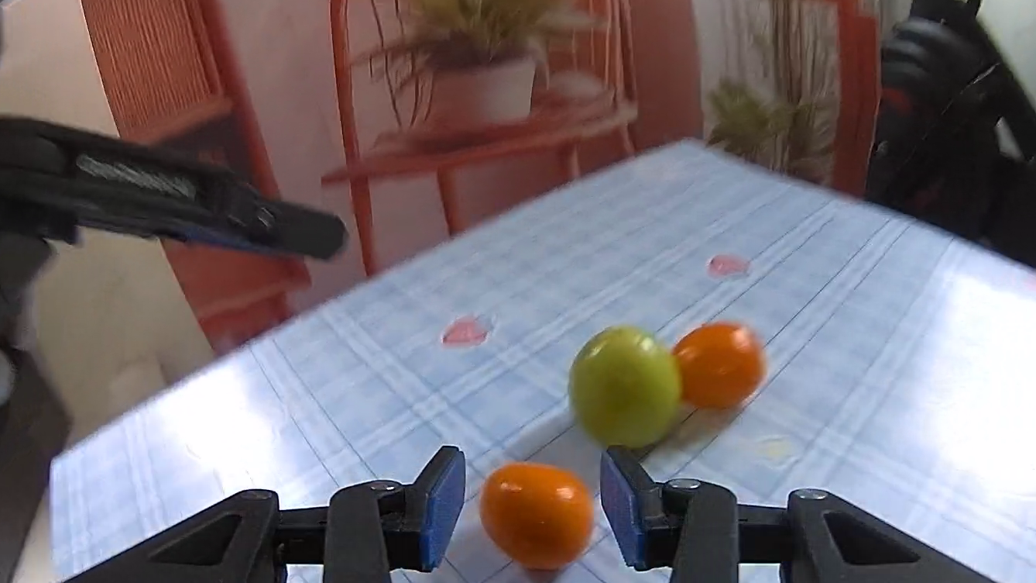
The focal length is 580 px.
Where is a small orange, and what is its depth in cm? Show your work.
Position in the image: (536, 526)
Edge pixels: (480, 517), (594, 517)
Span in pixels = 594 − 480 = 114 px
Physical span ≈ 3.7 cm
Depth = focal length × physical span ÷ span in pixels = 580 × 3.7 ÷ 114 = 18.8 cm
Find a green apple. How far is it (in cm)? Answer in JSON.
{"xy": [626, 387], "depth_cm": 20.6}
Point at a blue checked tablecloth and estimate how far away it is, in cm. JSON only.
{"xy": [879, 347], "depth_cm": 24.9}
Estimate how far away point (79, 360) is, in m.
1.084
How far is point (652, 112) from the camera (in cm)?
82.3
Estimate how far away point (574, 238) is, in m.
0.390
